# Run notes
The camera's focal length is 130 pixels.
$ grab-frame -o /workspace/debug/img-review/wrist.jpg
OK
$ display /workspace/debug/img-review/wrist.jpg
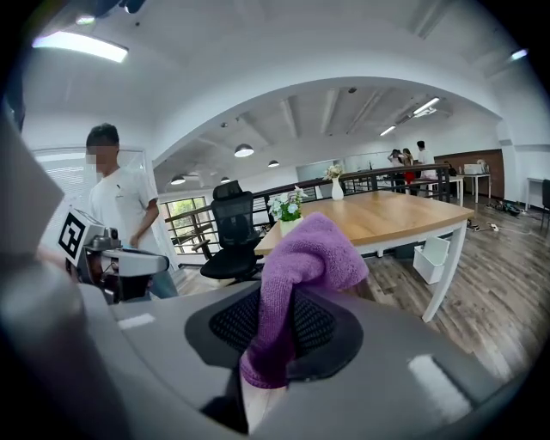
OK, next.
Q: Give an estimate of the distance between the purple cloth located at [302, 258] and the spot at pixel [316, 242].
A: 17 mm
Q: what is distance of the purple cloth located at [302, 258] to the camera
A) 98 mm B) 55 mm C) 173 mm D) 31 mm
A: A
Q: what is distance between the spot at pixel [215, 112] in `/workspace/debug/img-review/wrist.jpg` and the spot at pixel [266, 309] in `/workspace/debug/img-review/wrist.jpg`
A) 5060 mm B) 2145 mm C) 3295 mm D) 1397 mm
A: B
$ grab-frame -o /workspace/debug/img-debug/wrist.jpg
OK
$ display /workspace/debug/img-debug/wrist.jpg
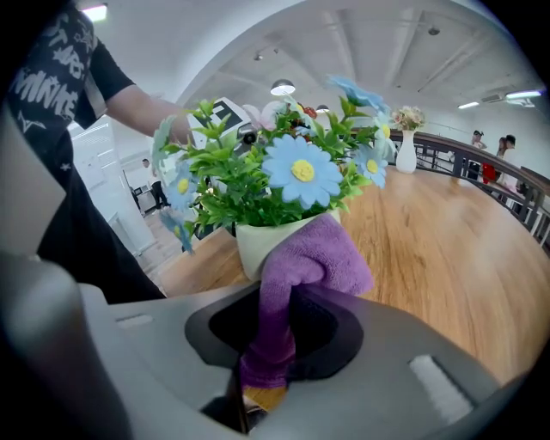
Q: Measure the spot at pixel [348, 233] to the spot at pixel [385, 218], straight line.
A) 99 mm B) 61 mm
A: A
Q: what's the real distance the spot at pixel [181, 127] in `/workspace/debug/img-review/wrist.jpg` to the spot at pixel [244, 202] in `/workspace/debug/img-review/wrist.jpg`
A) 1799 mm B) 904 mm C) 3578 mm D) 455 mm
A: A
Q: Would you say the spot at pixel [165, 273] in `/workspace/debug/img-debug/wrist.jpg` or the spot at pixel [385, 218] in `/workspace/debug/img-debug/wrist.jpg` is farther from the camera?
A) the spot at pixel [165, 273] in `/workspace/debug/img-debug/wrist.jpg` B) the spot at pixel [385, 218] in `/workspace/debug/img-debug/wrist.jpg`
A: B
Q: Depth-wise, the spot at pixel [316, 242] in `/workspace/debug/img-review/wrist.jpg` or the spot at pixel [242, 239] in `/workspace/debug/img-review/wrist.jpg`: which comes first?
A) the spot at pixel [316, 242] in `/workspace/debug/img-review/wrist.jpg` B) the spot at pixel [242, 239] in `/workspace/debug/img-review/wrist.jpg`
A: A
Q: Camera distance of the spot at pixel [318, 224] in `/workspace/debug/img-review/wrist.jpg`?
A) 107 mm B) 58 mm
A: A
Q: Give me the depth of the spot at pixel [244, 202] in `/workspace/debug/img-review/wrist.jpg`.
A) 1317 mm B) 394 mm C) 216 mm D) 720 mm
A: A
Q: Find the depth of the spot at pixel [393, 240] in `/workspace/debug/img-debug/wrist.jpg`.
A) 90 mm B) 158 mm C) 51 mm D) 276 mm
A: B
